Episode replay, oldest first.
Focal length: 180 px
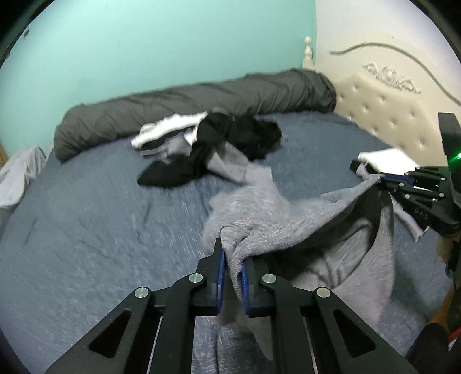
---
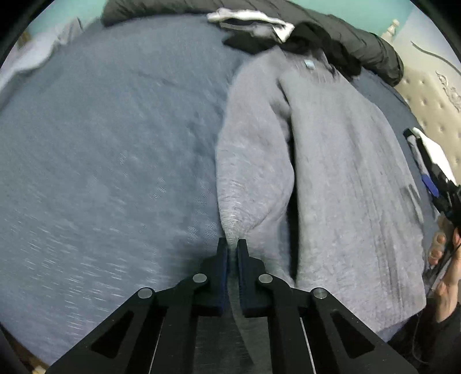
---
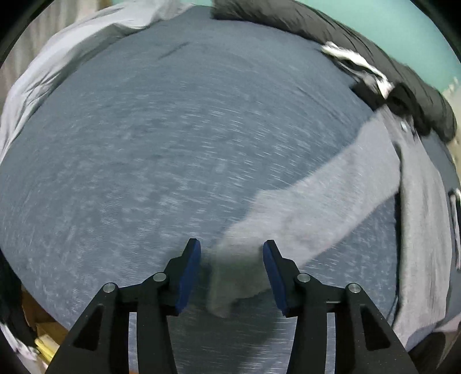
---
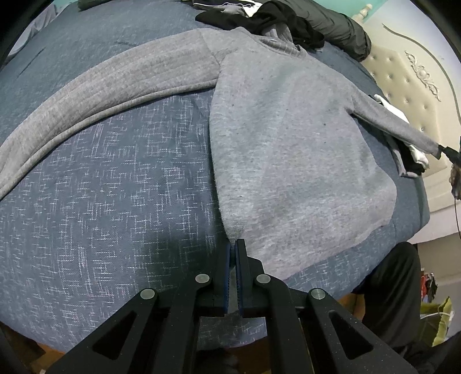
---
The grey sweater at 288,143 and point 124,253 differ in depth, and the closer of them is point 124,253.
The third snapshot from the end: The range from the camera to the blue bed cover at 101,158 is 169 mm.
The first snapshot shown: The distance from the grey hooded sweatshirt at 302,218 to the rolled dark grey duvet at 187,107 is 817 mm.
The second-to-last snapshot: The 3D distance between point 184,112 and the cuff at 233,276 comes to 216 mm.
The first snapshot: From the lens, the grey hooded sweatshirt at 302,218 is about 123 mm away.
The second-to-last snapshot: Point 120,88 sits 237 mm from the camera.
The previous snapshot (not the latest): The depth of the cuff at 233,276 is 155 mm.
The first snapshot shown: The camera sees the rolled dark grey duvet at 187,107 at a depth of 758 mm.
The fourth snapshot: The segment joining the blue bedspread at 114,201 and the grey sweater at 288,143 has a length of 237 mm.
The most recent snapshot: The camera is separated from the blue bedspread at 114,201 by 155 mm.
